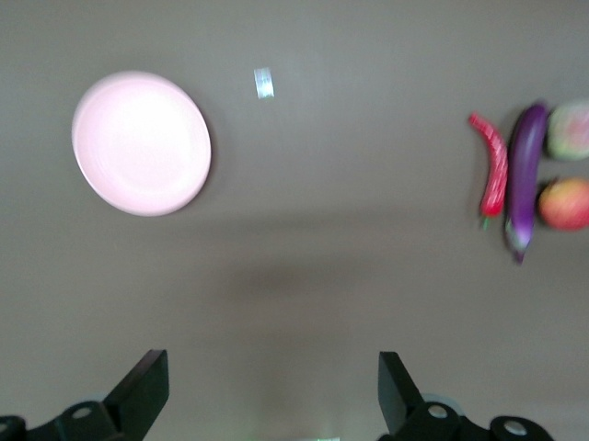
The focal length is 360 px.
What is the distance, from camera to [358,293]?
0.60m

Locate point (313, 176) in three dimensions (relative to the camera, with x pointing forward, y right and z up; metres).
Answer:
(0.552, 0.025, 0.074)

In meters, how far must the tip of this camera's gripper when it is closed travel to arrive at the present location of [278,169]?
0.41

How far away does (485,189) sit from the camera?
0.56 metres

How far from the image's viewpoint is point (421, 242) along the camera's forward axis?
579 millimetres

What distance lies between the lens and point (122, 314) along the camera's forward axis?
0.60 metres

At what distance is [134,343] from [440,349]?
1.745ft

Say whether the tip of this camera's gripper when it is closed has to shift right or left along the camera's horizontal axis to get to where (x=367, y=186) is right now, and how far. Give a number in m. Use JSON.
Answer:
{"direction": "right", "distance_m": 0.120}

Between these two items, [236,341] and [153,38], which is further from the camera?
[236,341]

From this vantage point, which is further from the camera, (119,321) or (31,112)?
(119,321)

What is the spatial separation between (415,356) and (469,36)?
519 mm

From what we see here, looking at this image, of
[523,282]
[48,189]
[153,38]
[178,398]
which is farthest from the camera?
[178,398]

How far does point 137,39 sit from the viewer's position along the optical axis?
50.4 centimetres

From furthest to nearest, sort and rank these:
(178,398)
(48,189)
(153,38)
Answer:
(178,398)
(48,189)
(153,38)

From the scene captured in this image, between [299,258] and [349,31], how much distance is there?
34.7 centimetres

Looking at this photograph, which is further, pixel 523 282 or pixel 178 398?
pixel 178 398

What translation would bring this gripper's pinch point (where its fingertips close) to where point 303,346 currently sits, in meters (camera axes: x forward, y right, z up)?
(0.453, 0.021, -0.150)

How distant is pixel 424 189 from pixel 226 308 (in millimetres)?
376

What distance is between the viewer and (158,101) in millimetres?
516

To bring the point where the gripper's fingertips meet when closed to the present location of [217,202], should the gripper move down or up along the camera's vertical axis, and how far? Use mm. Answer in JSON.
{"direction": "up", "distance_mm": 96}

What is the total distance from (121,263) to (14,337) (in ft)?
0.78

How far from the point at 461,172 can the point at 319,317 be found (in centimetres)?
32.9

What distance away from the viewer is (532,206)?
1.772 feet

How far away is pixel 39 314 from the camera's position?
23.48 inches

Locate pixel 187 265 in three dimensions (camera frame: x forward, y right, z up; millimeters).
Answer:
(581, -179, -68)

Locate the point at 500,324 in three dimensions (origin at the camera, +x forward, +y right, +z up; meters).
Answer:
(0.615, 0.353, -0.175)

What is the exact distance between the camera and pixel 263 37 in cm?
50.6
